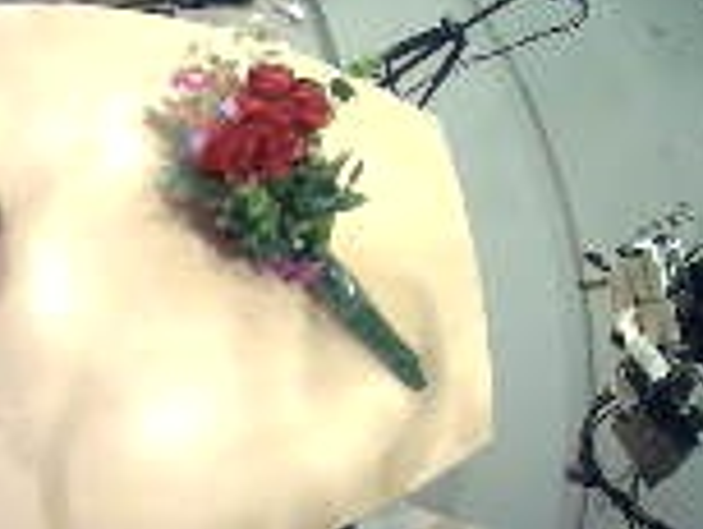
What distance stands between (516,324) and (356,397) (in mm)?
909

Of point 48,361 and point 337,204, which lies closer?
point 48,361

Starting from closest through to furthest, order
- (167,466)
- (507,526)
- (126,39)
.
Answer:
(167,466) < (126,39) < (507,526)

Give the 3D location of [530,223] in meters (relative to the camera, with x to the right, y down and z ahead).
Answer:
(0.609, -0.154, 1.172)

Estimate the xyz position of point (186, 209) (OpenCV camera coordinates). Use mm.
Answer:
(-180, -69, 358)

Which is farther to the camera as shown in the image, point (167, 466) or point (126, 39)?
point (126, 39)

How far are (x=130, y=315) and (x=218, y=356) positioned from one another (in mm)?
105

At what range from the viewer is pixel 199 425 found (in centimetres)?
30.2

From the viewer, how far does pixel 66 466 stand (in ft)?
0.65

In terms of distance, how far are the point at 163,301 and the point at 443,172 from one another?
2.317 feet

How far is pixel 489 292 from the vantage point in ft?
4.11

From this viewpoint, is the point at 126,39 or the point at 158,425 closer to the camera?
the point at 158,425

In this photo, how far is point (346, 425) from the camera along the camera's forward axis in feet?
1.45

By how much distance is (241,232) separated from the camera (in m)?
0.35

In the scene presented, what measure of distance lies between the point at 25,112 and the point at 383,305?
54.5 cm

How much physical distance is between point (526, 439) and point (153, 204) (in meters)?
1.31

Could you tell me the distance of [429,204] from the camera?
0.74 m

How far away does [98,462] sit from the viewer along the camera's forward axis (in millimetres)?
219

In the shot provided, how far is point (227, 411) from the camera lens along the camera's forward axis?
1.077 feet

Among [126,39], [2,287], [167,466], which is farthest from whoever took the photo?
[126,39]

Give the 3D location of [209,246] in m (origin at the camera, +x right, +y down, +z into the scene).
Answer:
(-0.157, -0.025, 0.366)

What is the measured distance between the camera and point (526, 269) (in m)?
1.18

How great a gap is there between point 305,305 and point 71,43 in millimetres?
462
